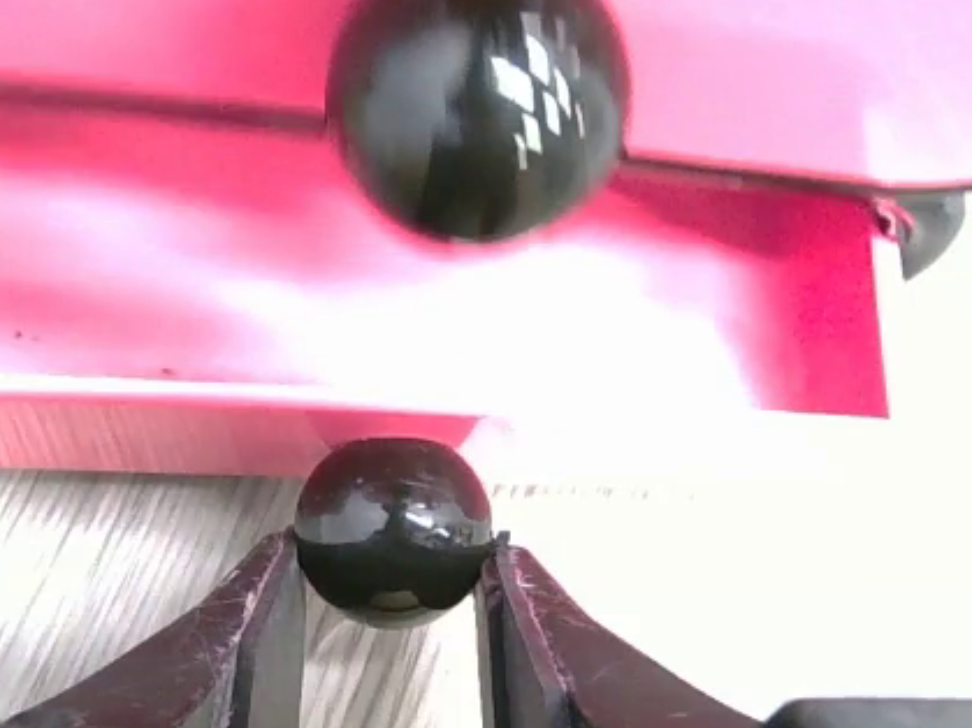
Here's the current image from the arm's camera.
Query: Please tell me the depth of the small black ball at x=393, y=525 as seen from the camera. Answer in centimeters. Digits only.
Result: 13.0
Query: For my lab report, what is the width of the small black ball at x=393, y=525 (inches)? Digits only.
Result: 1.2
